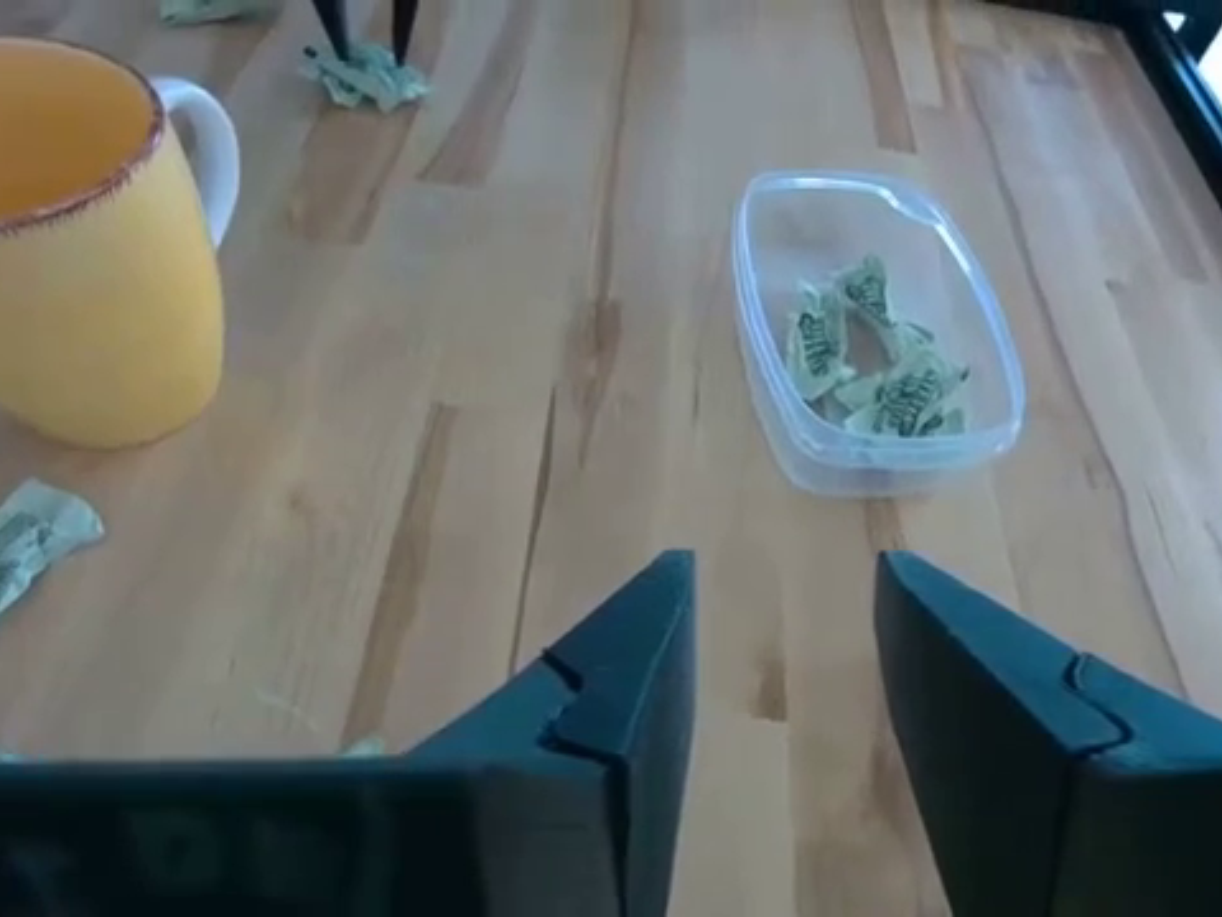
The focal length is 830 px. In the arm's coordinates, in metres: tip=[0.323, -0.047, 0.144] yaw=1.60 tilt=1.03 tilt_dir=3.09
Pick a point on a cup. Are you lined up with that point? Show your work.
Cup: at (72, 225)
Where the gripper would land if lowered vertically: (693, 862)
Offset right in the picture ≈ -0.167 m
Offset up in the picture ≈ 0.117 m
Picture right, in the arm's axes = (cos(yaw), sin(yaw)) = (cos(1.60), sin(1.60)) = (-0.029, 1.000)
Picture up, in the arm's axes = (-sin(yaw), cos(yaw)) = (-1.000, -0.029)
Move = offset right × picture right + offset up × picture up = -0.167 × (-0.029, 1.000) + 0.117 × (-1.000, -0.029) = (-0.112, -0.170) m
New position = tip + move = (0.323, -0.047) + (-0.112, -0.170) = (0.211, -0.217) m
Distance to move = √((-0.112)² + (-0.170)²) = 0.204 m
Lined up (within 0.02 m)? 0.204 ≥ 0.02, so no
